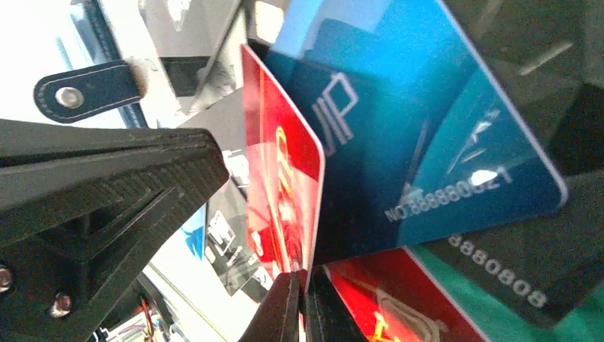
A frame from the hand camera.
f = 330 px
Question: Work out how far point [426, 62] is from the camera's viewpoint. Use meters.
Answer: 0.048m

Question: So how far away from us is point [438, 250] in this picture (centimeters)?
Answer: 6.1cm

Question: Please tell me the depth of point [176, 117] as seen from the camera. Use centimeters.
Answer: 15.3cm

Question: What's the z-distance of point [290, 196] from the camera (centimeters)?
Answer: 8.5cm

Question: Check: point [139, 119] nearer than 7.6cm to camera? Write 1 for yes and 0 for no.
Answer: 0

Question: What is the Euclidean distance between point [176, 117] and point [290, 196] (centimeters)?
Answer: 9.4cm

